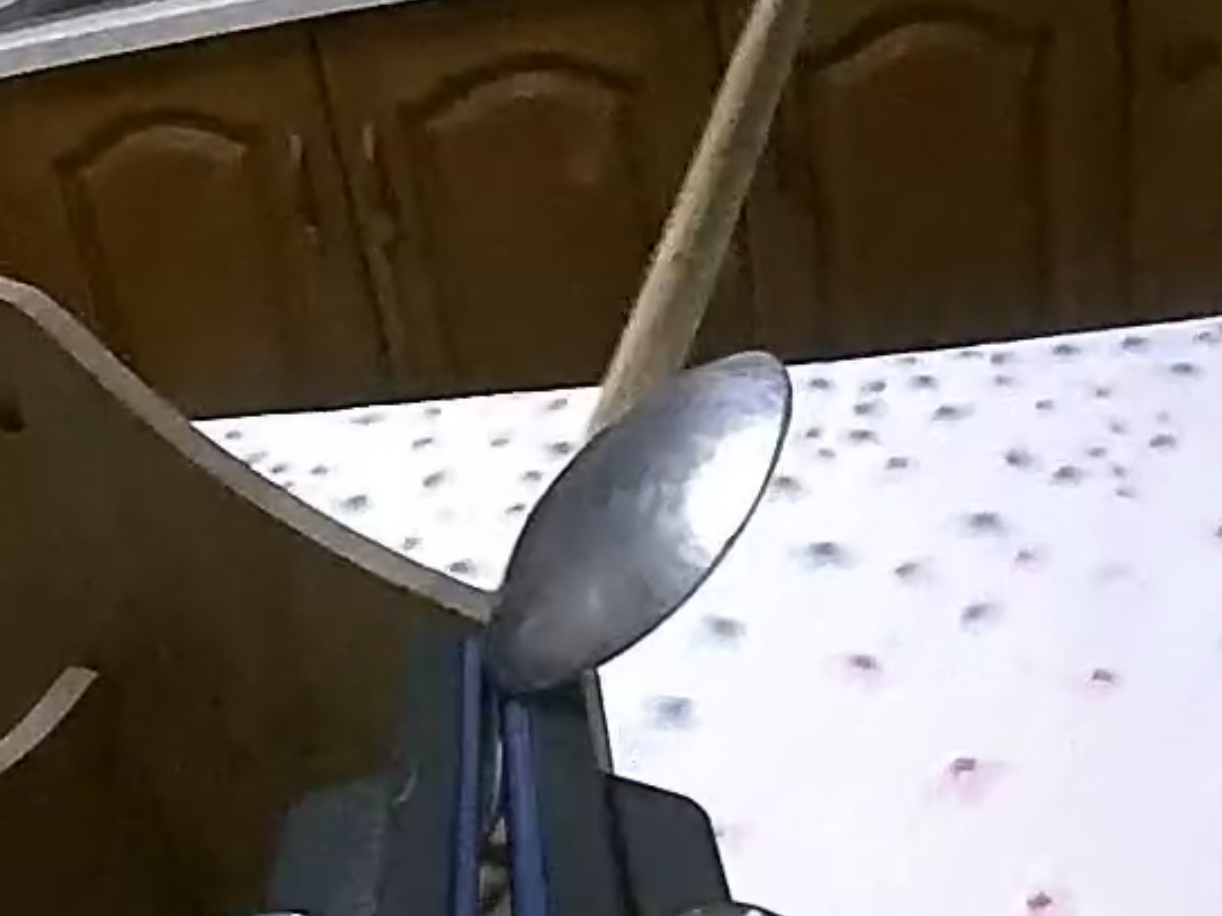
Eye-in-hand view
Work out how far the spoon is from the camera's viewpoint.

4.5 inches, roughly.

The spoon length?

1.4 inches end to end.

